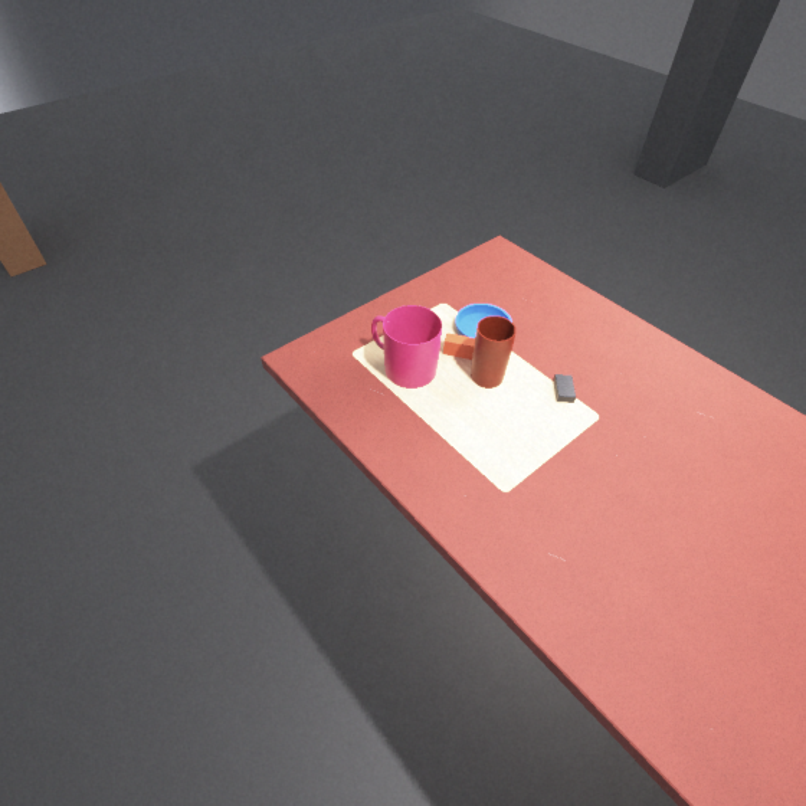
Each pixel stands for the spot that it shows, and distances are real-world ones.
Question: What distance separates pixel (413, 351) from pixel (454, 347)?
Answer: 13.1cm

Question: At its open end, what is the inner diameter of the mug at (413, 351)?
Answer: 9.5cm

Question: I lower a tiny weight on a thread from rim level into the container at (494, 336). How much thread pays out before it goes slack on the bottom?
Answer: 10.9cm

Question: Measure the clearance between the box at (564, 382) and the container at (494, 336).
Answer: 8.6cm

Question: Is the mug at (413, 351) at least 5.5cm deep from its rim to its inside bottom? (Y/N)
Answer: Y

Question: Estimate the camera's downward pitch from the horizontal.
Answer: 49 deg

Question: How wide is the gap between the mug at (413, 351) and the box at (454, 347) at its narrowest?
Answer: 2.3cm

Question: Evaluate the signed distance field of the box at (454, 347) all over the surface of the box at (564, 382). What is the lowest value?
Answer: 12.8cm

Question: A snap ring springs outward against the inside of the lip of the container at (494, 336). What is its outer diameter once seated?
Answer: 5.8cm

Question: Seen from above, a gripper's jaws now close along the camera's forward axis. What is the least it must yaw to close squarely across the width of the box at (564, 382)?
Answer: 86 deg

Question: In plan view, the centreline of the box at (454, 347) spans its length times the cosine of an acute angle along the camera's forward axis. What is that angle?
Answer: 76 deg

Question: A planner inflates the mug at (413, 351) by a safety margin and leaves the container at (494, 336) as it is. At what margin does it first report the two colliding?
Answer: 5.6cm

